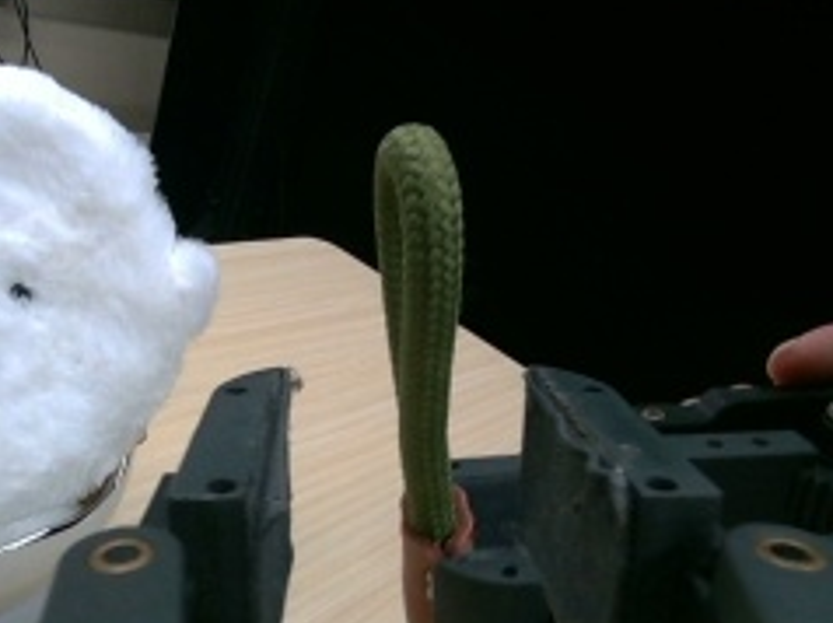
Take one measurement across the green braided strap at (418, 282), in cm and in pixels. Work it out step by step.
Actual size ~ 6.6 cm
Endpoints: (418, 127), (418, 530)
Size in pixels = 530 - 127 = 403 px
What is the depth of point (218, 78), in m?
1.37
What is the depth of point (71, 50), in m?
1.62
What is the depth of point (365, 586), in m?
0.35
